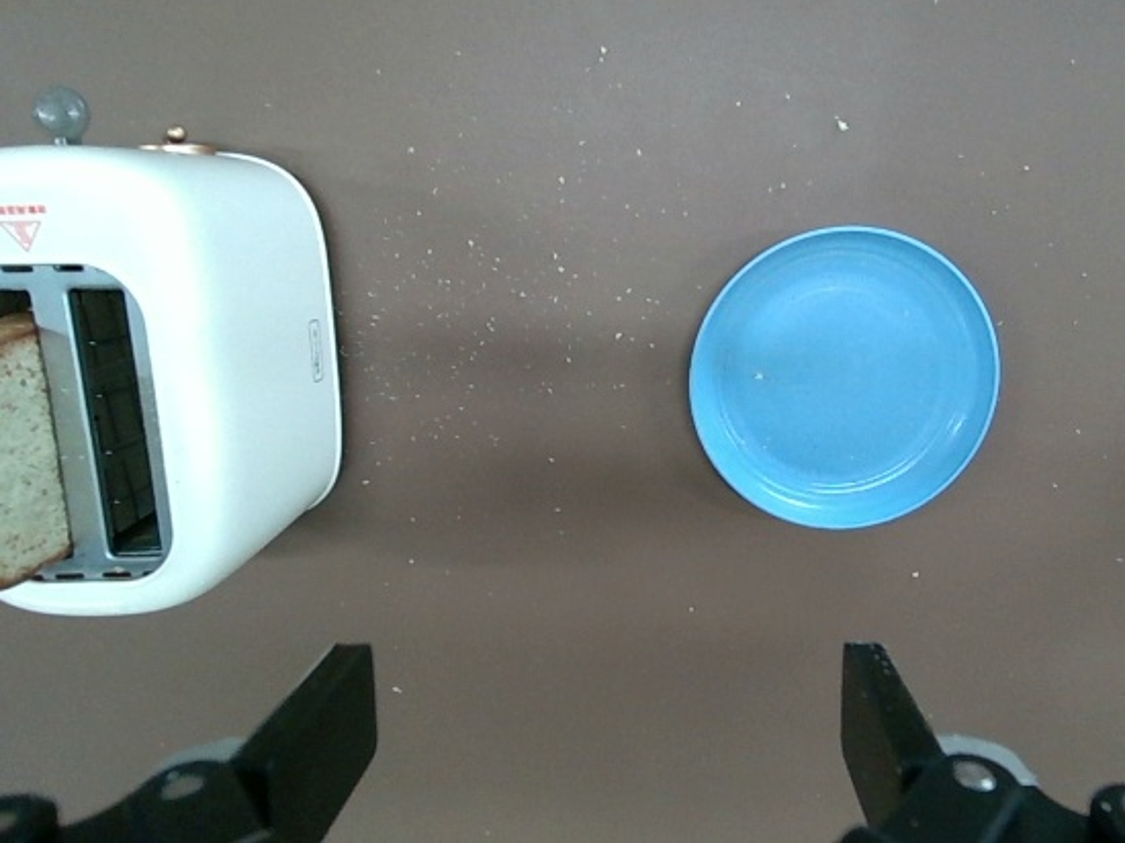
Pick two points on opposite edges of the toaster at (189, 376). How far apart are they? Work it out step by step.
Real size ≈ 15.6 cm
Edge pixels: (46, 376), (336, 376)
Size in pixels = 336 - 46 = 290 px
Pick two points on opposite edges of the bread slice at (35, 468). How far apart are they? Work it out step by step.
Real size ≈ 10.9 cm
Edge pixels: (35, 326), (35, 571)
Size in pixels = 571 - 326 = 245 px
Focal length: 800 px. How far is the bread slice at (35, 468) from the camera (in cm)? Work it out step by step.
Distance = focal length * real size / size in pixels = 800 * 10.9 / 245 = 35.6 cm
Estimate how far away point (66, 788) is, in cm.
57.7
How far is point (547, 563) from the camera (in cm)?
55.0
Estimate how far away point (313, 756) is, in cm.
12.4
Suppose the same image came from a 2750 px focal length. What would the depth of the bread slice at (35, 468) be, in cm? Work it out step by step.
Distance = focal length * real size / size in pixels = 2750 * 10.9 / 245 = 122.3 cm
